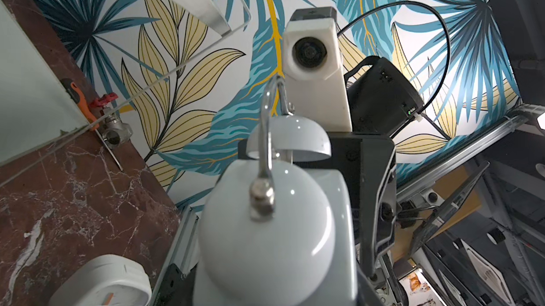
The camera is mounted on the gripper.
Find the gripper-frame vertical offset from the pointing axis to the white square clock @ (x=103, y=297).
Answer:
0.236 meters down
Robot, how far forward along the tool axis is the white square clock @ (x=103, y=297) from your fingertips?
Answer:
0.148 meters
